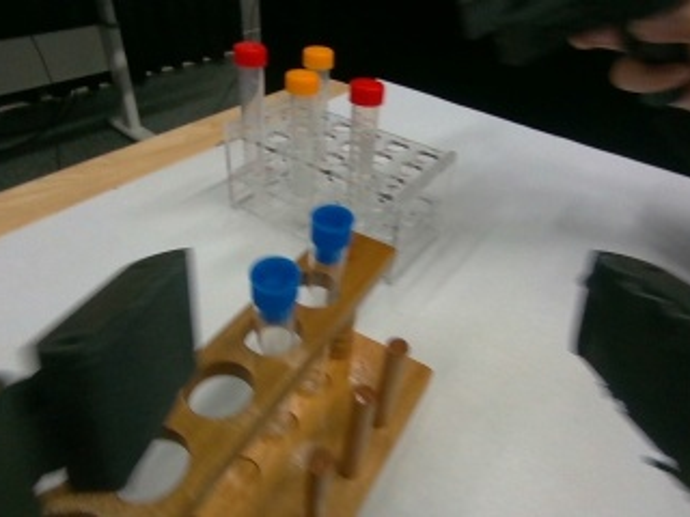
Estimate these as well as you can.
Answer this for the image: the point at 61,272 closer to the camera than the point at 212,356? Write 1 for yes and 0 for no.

0

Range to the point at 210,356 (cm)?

17

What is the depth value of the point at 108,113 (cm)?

189

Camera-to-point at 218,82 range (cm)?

222

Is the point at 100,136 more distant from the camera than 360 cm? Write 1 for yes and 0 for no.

0

